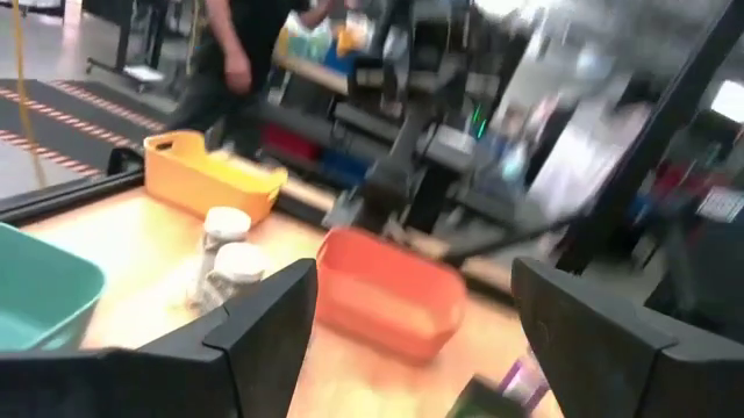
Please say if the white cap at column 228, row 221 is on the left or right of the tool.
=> Left, I think.
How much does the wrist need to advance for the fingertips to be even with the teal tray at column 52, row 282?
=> That'd be 17.3 cm.
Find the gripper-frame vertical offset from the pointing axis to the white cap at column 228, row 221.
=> Move the gripper 8.7 cm down.
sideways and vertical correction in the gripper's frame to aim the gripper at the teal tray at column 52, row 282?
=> The gripper should go 27.8 cm left and 10.5 cm down.
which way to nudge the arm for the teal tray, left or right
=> It's left for the teal tray.
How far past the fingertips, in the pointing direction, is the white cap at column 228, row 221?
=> The white cap at column 228, row 221: 27.0 cm.
